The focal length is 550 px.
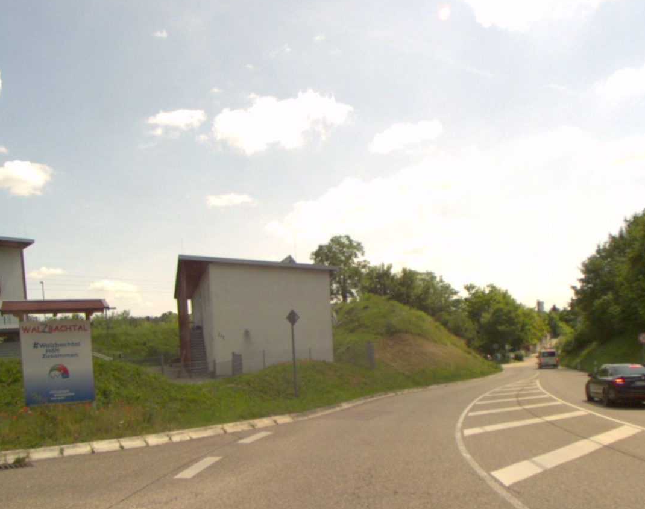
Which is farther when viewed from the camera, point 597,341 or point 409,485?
point 597,341

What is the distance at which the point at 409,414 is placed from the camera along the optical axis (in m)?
18.2

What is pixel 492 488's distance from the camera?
7.29m

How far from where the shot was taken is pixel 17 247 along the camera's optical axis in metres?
38.5

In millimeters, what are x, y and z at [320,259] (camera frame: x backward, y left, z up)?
(-66197, 438, -857)

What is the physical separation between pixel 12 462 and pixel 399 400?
20.0 metres

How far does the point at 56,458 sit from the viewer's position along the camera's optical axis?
326 inches

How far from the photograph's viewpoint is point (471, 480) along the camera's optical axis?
7759mm

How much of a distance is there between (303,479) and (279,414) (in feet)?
20.7

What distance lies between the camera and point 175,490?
22.1 feet

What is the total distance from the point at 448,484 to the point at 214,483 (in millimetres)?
3367

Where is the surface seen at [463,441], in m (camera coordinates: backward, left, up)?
(-11.63, -3.09, -4.10)

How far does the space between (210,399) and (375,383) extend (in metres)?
15.2

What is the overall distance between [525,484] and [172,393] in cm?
974

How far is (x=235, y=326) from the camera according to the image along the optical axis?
29.8 metres

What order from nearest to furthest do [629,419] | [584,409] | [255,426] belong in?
[255,426], [629,419], [584,409]

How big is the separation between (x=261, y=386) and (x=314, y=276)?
1357 cm

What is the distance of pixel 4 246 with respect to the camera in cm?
3803

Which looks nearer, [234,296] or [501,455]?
[501,455]

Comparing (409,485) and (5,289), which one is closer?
(409,485)

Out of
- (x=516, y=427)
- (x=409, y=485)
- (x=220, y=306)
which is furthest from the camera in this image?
(x=220, y=306)

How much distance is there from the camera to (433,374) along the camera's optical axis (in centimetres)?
3812

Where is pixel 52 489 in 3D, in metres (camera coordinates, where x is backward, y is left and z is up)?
(-6.78, 3.67, -3.13)
